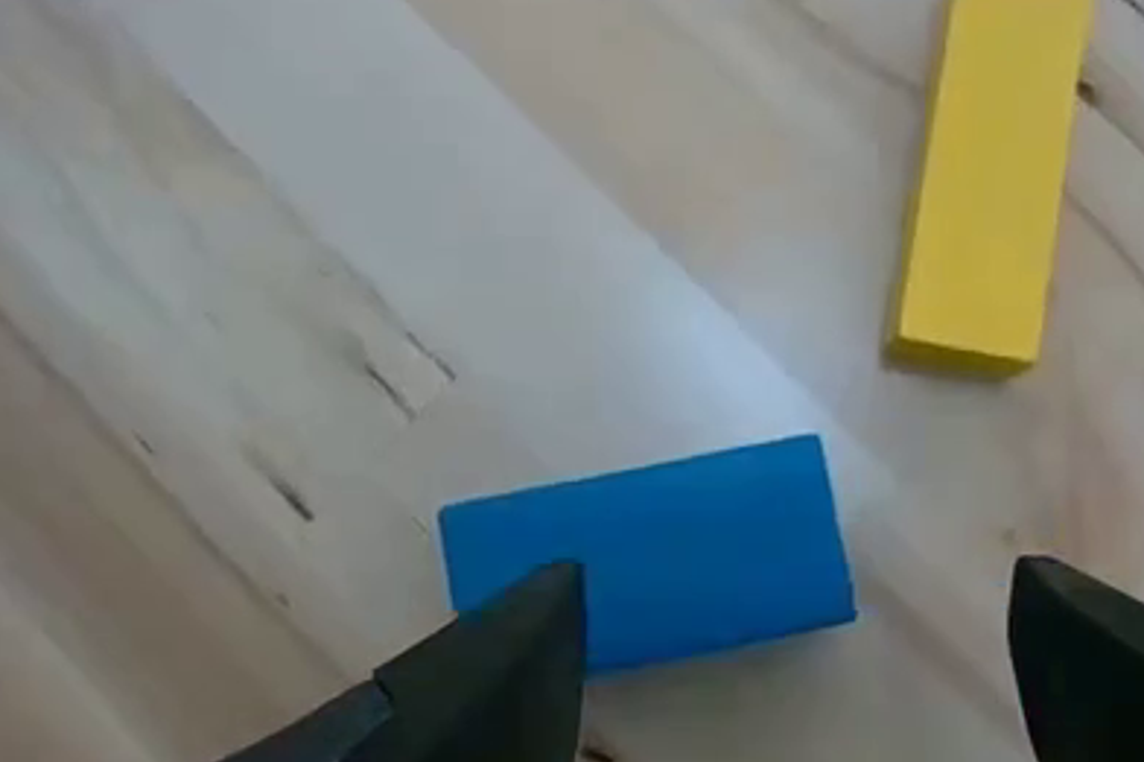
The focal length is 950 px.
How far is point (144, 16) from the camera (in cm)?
18.8
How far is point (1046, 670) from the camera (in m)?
0.094
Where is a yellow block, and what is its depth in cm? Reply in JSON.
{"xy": [987, 205], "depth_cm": 16.5}
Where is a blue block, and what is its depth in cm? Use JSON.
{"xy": [701, 535], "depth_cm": 14.5}
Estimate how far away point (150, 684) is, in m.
0.172
